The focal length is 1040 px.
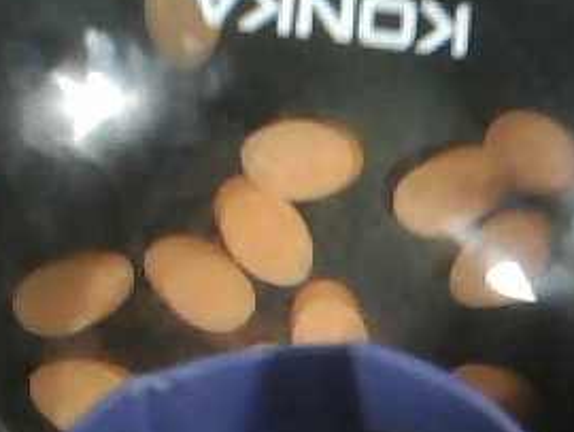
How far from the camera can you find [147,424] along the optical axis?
93 mm

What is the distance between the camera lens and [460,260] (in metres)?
0.22

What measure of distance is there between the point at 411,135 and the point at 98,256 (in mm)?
71

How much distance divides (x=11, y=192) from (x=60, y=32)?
0.119ft

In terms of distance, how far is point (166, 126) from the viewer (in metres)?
0.22

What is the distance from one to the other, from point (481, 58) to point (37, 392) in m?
0.12

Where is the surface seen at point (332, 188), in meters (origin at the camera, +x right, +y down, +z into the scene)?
(0.010, -0.006, 0.218)

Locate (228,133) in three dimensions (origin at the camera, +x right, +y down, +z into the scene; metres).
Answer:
(-0.012, -0.017, 0.217)

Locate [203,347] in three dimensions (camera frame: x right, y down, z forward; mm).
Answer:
(-18, 29, 227)

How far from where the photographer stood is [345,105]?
0.702 ft

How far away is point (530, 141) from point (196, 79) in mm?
70

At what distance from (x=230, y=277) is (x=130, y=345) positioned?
0.091 feet

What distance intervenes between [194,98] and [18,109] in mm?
36

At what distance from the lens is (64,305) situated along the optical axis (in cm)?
22.6

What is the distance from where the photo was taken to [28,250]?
8.83 inches

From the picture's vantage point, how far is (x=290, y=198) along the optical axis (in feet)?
0.71

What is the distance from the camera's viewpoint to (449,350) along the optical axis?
0.740 ft

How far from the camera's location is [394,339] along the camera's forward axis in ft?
0.74
